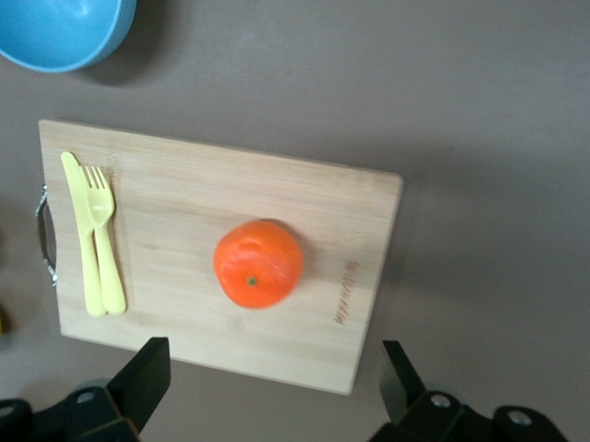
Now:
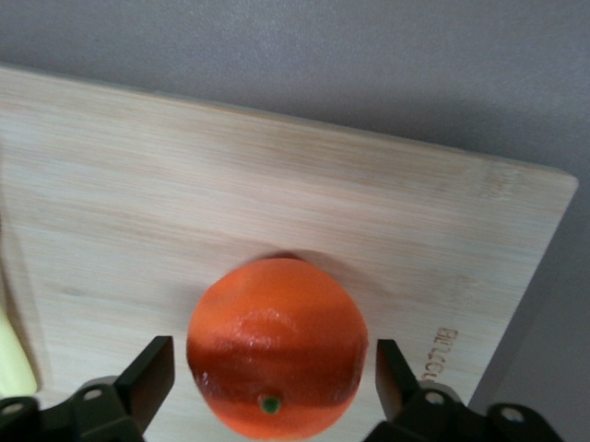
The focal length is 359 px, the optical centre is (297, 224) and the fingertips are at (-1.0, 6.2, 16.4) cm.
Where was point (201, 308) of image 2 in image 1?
[219, 246]
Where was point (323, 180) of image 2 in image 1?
[279, 182]
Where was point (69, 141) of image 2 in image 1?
[155, 166]
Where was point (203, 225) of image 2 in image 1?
[220, 206]
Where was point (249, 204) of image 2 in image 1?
[243, 195]
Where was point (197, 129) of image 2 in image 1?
[217, 158]
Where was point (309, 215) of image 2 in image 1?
[273, 199]
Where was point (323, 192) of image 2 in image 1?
[279, 188]
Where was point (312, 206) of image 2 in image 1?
[274, 195]
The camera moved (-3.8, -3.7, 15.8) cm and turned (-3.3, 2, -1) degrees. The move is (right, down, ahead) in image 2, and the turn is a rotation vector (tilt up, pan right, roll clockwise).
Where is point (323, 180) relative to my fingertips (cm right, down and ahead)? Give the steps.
Same point in image 1: (279, 182)
Lens distortion: small
Without the rotation = (279, 182) rotated by (3.3, -2, 1) degrees = (267, 160)
Disparity in x = 267 - 323 = -56 px
Pixels from centre = 267 - 297 = -30 px
Depth = (focal length * move right - pixels from centre * move ahead) / disparity = (359 * (-3.8) - (-30) * 15.8) / (-56) = (-1364.2 - (-474)) / (-56) = -890.2 / (-56) = 15.9 cm
Right of the camera = (x - centre x) * depth / focal length = (323 - 297) * 15.9 / 359 = 1.2 cm
Down from the camera = (y - centre y) * depth / focal length = (180 - 224) * 15.9 / 359 = -1.9 cm
From the fingertips = (right, down, depth) - fingertips = (1.2, -1.9, 15.9) - (-1.0, 6.2, 16.4) = (2.2, -8.1, -0.5) cm
Would closing now pinch that exact spot? no
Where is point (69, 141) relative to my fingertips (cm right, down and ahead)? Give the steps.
Same point in image 1: (155, 166)
Lens distortion: small
Without the rotation = (155, 166) rotated by (3.3, -2, 1) degrees = (140, 141)
Disparity in x = 140 - 69 = 71 px
Pixels from centre = 140 - 297 = -157 px
Depth = (focal length * move right - pixels from centre * move ahead) / disparity = (359 * (-3.8) - (-157) * 15.8) / 71 = (-1364.2 - (-2480.6)) / 71 = 1116.4 / 71 = 15.7 cm
Right of the camera ~ -10.1 cm
Down from the camera ~ -3.7 cm
From the fingertips = (right, down, depth) - fingertips = (-10.1, -3.7, 15.7) - (-1.0, 6.2, 16.4) = (-9.1, -9.9, -0.7) cm
Would closing now pinch that exact spot? no
